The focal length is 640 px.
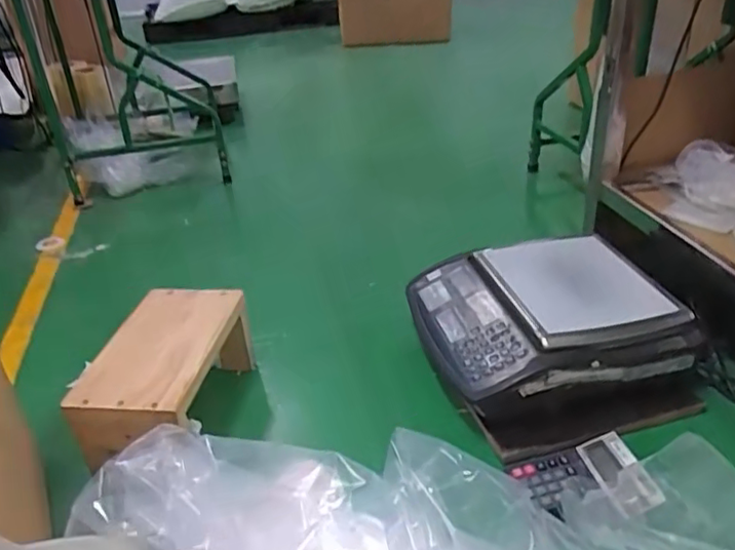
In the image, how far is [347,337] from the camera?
1387 millimetres

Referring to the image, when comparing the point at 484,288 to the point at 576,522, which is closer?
the point at 576,522

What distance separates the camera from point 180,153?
1.92 meters

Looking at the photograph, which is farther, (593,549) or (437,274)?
(437,274)

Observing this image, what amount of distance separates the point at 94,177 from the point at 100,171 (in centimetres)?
3.4

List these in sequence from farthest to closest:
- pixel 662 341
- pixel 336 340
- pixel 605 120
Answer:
1. pixel 336 340
2. pixel 605 120
3. pixel 662 341

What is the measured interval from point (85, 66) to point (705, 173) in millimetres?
1846

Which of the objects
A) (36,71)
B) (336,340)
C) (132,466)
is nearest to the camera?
(132,466)

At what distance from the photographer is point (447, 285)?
3.702ft

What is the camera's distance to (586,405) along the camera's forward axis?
990mm

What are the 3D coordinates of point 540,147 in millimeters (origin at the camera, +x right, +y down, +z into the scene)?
(478, -353, 1770)

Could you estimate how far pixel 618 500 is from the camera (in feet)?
2.10

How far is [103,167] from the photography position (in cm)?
183.7

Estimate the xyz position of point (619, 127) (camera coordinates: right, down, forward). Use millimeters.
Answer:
(485, -283, 1232)

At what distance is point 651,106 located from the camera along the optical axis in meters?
1.26

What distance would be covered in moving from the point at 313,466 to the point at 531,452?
12.98 inches

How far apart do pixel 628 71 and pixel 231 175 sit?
3.770 feet

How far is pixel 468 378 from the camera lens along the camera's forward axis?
0.94m

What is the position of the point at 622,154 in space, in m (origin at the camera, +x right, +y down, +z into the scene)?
(0.503, -0.238, 1.263)

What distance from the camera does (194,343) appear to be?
3.114 ft

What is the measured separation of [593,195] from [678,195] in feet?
0.51

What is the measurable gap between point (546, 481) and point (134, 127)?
1.71m

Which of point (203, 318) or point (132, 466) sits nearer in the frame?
point (132, 466)
